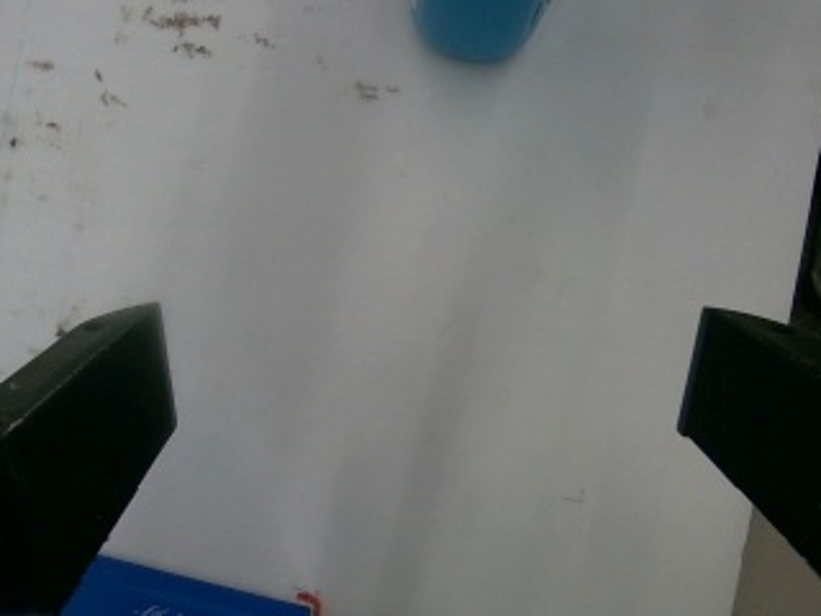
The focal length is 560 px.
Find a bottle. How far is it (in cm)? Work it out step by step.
Location: (475, 32)
Edges: (419, 30), (529, 30)
Apparent size = 529 - 419 = 110 px
Actual size: about 3.7 cm
Distance = focal length * actual size / apparent size = 560 * 3.7 / 110 = 18.8 cm
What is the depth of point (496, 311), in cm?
20.1
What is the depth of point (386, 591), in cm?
20.0
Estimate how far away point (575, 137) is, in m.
0.20
